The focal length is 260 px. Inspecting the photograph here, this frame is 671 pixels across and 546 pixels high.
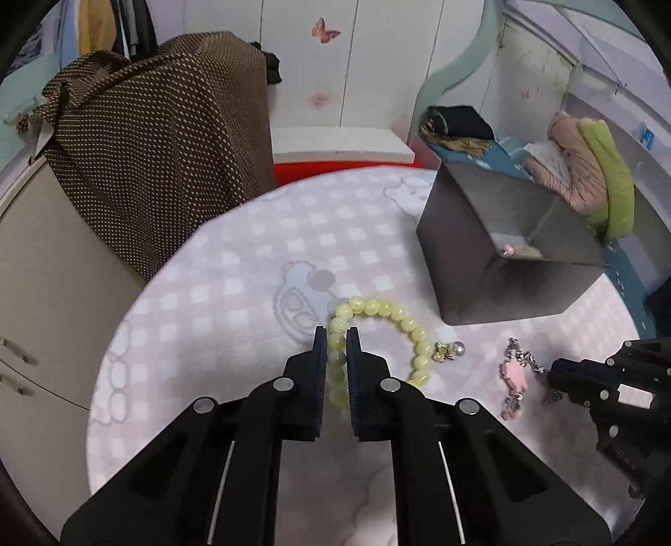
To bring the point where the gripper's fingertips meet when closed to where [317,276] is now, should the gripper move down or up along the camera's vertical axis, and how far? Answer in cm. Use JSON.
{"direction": "up", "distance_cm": 3.1}

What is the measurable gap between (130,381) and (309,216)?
180mm

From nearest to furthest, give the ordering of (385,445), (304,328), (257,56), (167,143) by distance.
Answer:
1. (385,445)
2. (304,328)
3. (167,143)
4. (257,56)

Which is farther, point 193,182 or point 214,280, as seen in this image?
point 193,182

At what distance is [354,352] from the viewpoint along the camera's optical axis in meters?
0.097

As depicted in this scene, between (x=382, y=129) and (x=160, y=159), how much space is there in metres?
1.075

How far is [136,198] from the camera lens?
44.8cm

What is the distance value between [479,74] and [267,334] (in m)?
1.531

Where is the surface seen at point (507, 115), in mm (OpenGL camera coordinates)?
(1038, 933, -1088)

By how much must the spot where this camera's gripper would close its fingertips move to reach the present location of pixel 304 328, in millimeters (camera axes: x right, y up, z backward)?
(-18, 1, -15)

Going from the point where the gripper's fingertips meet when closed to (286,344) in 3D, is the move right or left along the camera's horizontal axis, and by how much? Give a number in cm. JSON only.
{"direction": "left", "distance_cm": 2.8}

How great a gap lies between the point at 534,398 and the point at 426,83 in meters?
1.340

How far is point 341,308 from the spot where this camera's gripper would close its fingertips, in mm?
19

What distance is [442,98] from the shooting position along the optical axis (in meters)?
1.019

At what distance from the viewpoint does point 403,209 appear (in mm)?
222

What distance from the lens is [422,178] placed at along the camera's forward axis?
0.263m

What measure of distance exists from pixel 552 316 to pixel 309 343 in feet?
0.663

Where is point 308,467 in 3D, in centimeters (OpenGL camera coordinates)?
(-1.3, -9.5, -9.8)

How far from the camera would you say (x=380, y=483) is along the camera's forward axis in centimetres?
9.3

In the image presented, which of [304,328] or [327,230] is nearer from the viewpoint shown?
[304,328]

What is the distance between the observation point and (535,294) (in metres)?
0.129

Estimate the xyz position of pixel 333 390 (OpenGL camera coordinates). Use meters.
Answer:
(-0.001, -0.057, -0.113)

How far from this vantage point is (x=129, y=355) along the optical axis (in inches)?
4.62

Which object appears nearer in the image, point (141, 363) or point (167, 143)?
point (141, 363)

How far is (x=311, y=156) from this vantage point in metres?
0.931

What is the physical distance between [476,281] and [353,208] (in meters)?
0.126

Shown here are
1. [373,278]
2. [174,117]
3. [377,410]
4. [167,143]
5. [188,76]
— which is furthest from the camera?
[167,143]
